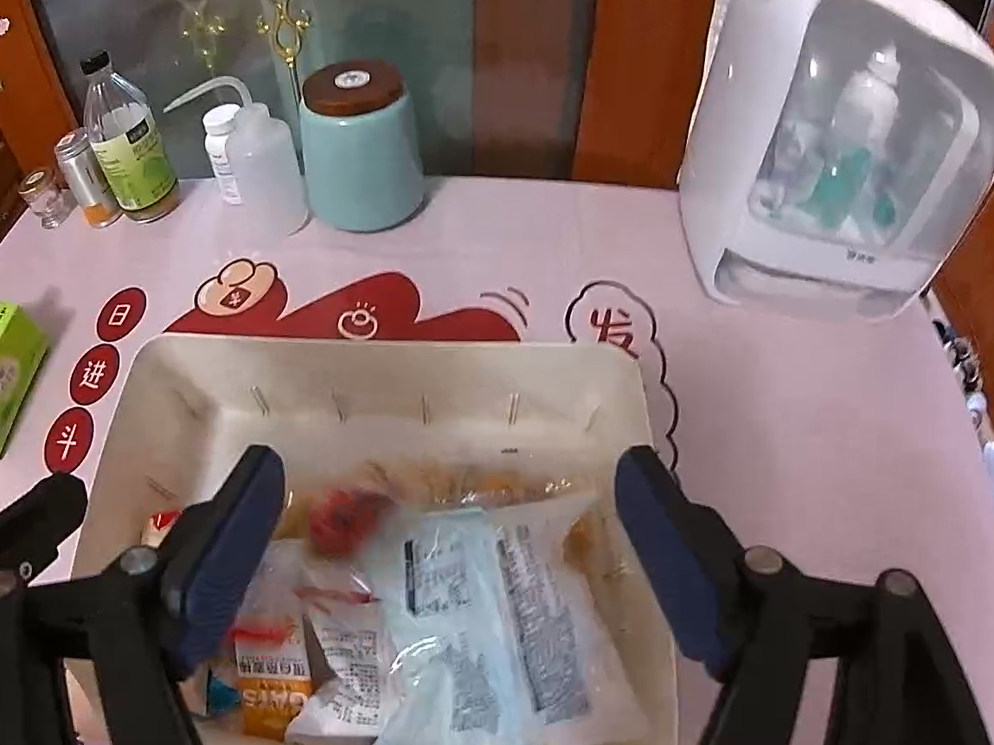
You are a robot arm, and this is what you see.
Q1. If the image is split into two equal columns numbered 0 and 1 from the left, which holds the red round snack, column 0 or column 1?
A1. column 0

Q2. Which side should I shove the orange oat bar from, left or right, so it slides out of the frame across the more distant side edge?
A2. left

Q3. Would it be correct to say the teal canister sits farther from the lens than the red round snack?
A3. yes

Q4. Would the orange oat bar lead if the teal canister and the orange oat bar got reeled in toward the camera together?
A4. yes

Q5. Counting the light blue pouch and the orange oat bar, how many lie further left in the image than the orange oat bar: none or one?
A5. none

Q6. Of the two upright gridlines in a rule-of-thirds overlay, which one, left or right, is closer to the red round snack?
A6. left

